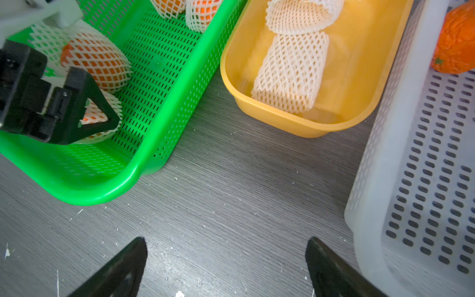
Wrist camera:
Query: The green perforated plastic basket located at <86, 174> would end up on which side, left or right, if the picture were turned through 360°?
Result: left
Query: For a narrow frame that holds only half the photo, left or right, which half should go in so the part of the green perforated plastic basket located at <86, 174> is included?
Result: left
